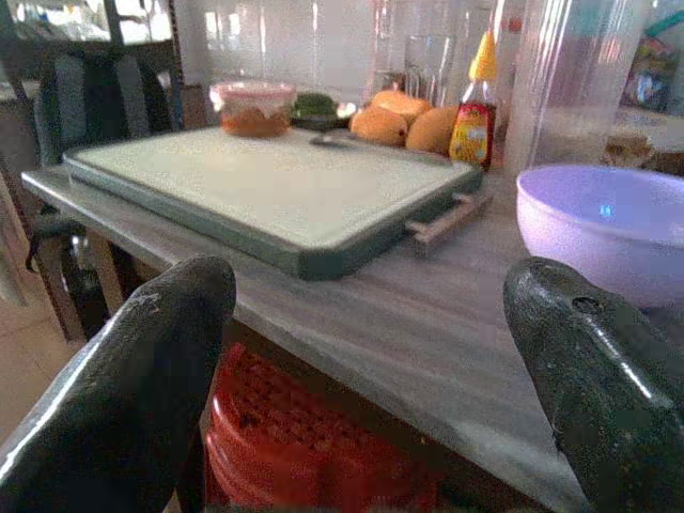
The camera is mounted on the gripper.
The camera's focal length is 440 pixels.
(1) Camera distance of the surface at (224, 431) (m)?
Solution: I'd estimate 0.513 m.
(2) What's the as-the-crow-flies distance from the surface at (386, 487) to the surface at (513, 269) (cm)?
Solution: That's roughly 43.6 cm.
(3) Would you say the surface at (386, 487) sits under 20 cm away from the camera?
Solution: nope
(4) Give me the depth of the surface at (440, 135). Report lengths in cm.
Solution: It's roughly 53.8 cm from the lens.
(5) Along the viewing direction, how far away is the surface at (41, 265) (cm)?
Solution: The surface at (41, 265) sits about 103.1 cm away.
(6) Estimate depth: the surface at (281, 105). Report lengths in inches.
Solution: Looks like 22.5 in.
